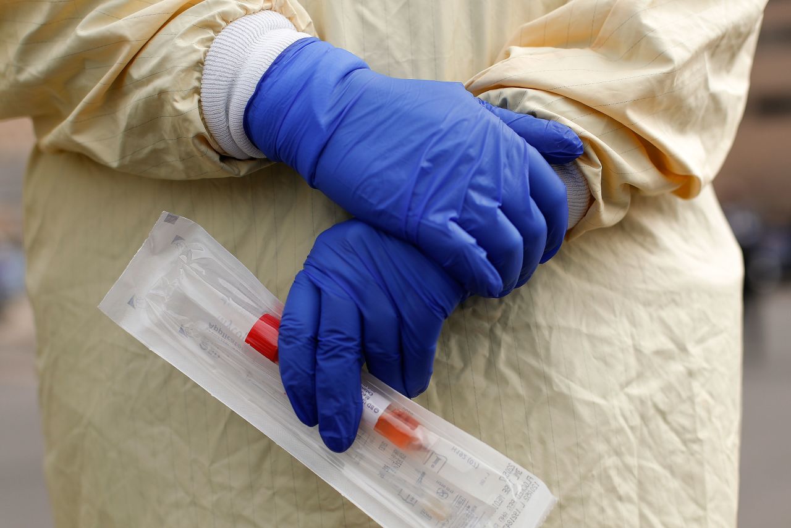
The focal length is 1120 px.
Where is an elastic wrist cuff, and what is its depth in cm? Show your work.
Position in the image: (240, 74)
Endpoints: (217, 142), (264, 11)
Size in the image = sqrt((264 - 217)^2 + (142 - 11)^2) = 139 px
Real size ≈ 6.0 cm
Distance = focal length * real size / size in the image = 1120 * 6.0 / 139 = 48.3 cm
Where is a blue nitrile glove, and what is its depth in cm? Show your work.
Position in the image: (420, 161)
Endpoints: (259, 83), (565, 232)
Size in the image = sqrt((565 - 259)^2 + (232 - 83)^2) = 340 px
Real size ≈ 14.5 cm
Distance = focal length * real size / size in the image = 1120 * 14.5 / 340 = 47.8 cm
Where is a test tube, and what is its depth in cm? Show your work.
Position in the image: (372, 400)
Endpoints: (252, 325), (428, 446)
Size in the image = sqrt((428 - 252)^2 + (446 - 325)^2) = 214 px
Real size ≈ 9.3 cm
Distance = focal length * real size / size in the image = 1120 * 9.3 / 214 = 48.7 cm
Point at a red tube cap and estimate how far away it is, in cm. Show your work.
Position in the image: (265, 336)
Endpoints: (264, 314), (267, 359)
Size in the image = sqrt((267 - 264)^2 + (359 - 314)^2) = 45 px
Real size ≈ 2.0 cm
Distance = focal length * real size / size in the image = 1120 * 2.0 / 45 = 49.8 cm
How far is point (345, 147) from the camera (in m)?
0.477
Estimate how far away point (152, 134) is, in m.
0.488
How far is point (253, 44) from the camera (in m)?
0.484
